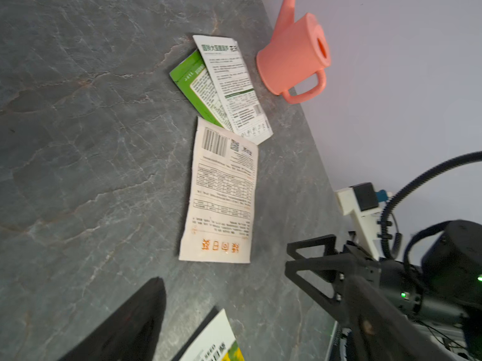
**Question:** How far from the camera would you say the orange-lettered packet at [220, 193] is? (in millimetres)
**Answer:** 286 mm

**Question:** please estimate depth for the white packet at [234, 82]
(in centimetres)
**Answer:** 35 cm

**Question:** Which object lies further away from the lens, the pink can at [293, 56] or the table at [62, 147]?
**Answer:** the pink can

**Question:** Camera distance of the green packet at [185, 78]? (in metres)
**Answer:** 0.28 m

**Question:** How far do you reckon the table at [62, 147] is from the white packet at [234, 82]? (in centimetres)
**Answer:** 25 cm

